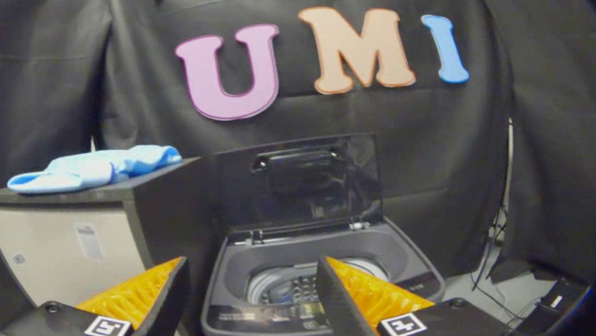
depth of the surface at [461, 183]
A rough figure will do.
The camera is 79 cm from the surface at [461, 183].
Distance from camera: which is greater, the dark cabinet at [92, 236] or the surface at [269, 120]?
The farther one is the surface at [269, 120].
What's the distance between the light blue cloth at [94, 168] and the grey top-loading washing machine at [228, 308]? A rough figure will do.
My estimate is 28 cm.
In this picture, how far from the camera is the grey top-loading washing machine at [228, 308]? A rough figure will do.
Around 32 cm.
Camera distance of the light blue cloth at [94, 168]? A rough figure will do.
It's 23 cm away.
How far does the camera sit from the surface at [408, 14]? A rough figure will do.
66 cm or so.
